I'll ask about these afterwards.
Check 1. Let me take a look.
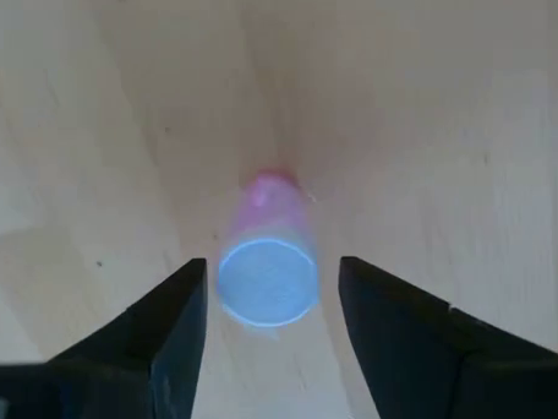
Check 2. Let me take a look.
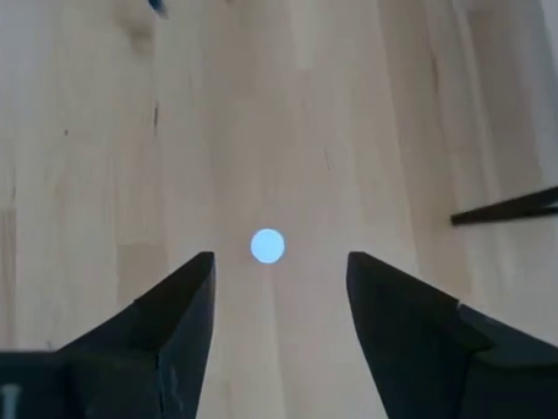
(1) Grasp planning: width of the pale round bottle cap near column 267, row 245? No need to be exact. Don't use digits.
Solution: Three centimetres.
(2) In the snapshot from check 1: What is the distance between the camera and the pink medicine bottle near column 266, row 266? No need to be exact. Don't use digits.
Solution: Ten centimetres.
